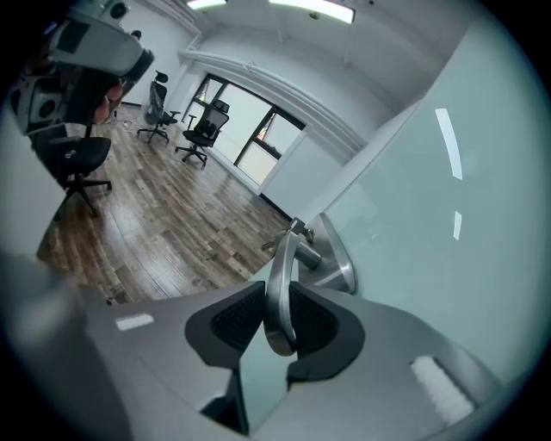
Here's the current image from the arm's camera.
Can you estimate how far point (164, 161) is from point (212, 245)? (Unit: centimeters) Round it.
146 centimeters.
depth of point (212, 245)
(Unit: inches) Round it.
46 inches.
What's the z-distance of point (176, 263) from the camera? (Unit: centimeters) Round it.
82 centimeters.
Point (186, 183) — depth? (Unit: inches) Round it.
58 inches.
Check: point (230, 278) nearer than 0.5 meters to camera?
No.
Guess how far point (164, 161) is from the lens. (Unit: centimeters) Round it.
142 centimeters.
